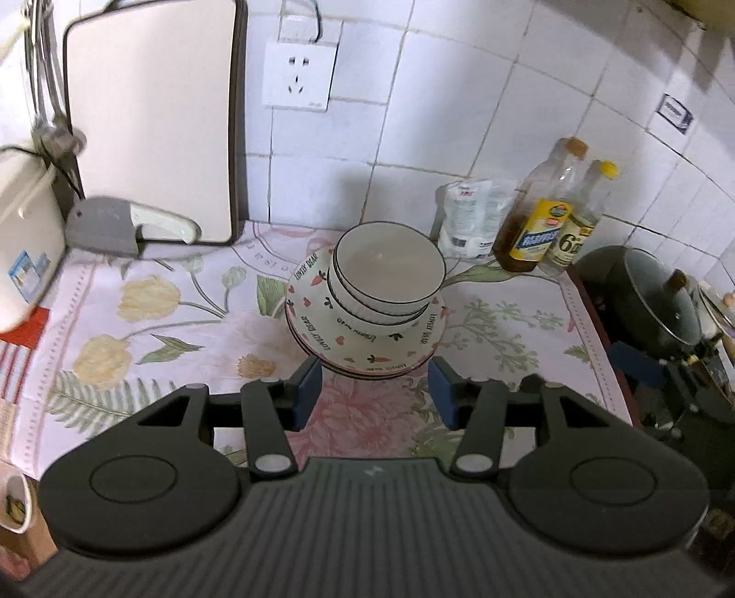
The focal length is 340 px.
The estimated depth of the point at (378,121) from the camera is 16.5 inches.
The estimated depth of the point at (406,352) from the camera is 15.6 inches.
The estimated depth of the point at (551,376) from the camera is 17.6 inches.
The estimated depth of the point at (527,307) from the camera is 20.8 inches.
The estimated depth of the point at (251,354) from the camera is 15.3 inches.
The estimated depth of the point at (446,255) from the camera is 21.7 inches.
